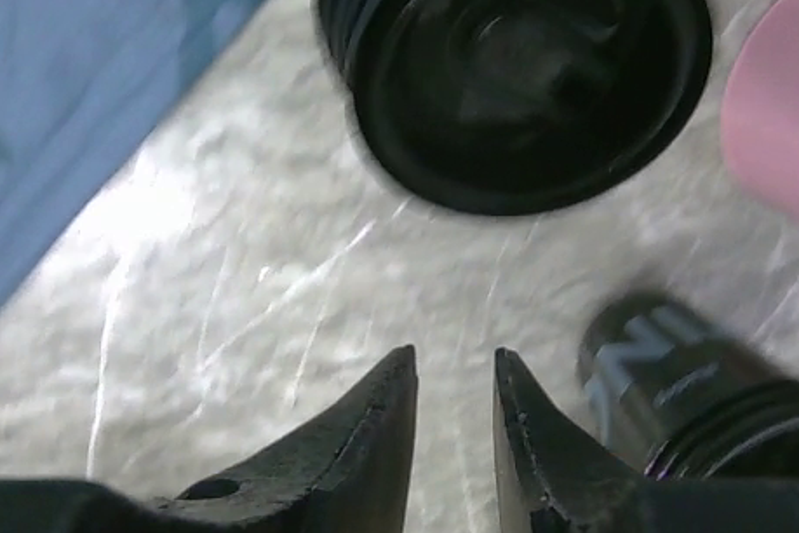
1. If the black cup at 690,403 is nudged a bit to the right in the camera view, does the horizontal gap between it and the ribbed black round at 516,28 shrink?
no
2. Viewing this photo the right way up, on which side of the ribbed black round at 516,28 does the black cup at 690,403 appear: right or left?
right
